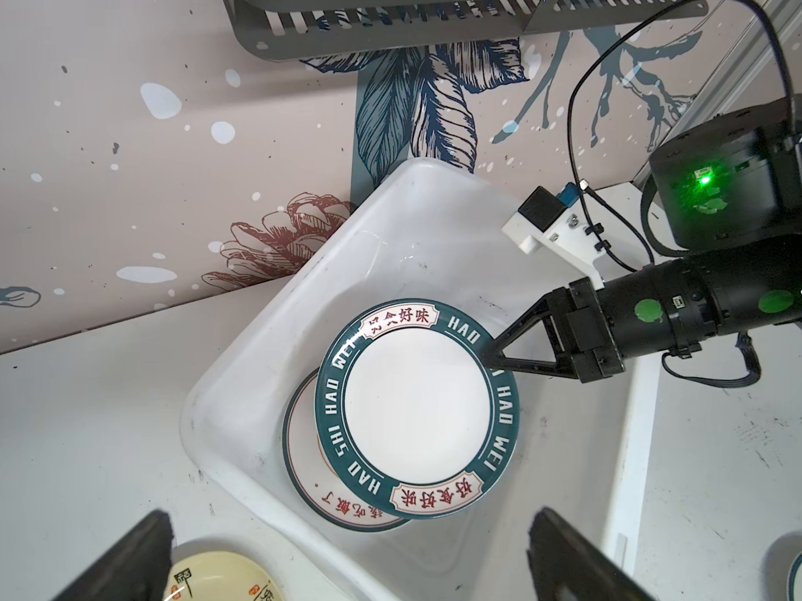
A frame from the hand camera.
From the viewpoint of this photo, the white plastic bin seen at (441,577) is 35 centimetres away.
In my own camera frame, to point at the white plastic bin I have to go down.
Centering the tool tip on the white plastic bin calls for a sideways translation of 9 centimetres right.
